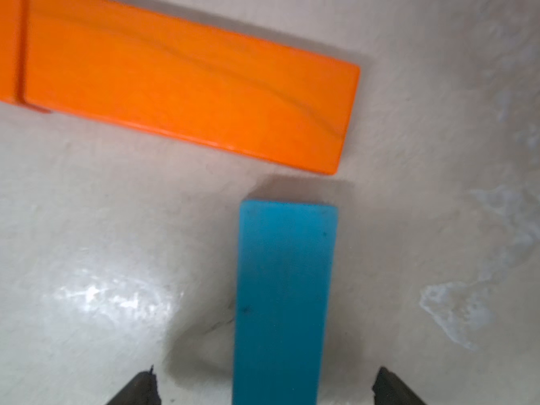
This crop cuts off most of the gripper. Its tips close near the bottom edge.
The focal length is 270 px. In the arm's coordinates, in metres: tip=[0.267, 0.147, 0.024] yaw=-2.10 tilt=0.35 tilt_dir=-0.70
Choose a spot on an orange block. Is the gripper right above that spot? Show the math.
Orange block: at (128, 66)
Spot straight below the gripper: (267, 395)
Error right in the image: about -0.039 m
Error up in the image: about 0.096 m
Image right, in the arm's axes = (cos(yaw), sin(yaw)) = (cos(-2.10), sin(-2.10)) = (-0.505, -0.863)
Image up, in the arm's axes = (-sin(yaw), cos(yaw)) = (0.863, -0.505)
Move = error right * image right + error up * image up = -0.039 * (-0.505, -0.863) + 0.096 * (0.863, -0.505) = (0.103, -0.015) m
New position = tip + move = (0.267, 0.147) + (0.103, -0.015) = (0.370, 0.132) m
Length of the move = sqrt(0.103^2 + (-0.015)^2) = 0.104 m
Lined up (within 0.02 m)? 0.104 >= 0.02, so no
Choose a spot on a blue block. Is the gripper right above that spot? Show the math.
Blue block: at (287, 233)
Spot straight below the gripper: (267, 395)
Error right in the image: about 0.005 m
Error up in the image: about 0.054 m
Image right, in the arm's axes = (cos(yaw), sin(yaw)) = (cos(-2.10), sin(-2.10)) = (-0.505, -0.863)
Image up, in the arm's axes = (-sin(yaw), cos(yaw)) = (0.863, -0.505)
Move = error right * image right + error up * image up = 0.005 * (-0.505, -0.863) + 0.054 * (0.863, -0.505) = (0.044, -0.032) m
New position = tip + move = (0.267, 0.147) + (0.044, -0.032) = (0.311, 0.115) m
Length of the move = sqrt(0.044^2 + (-0.032)^2) = 0.054 m
Lined up (within 0.02 m)? 0.054 >= 0.02, so no
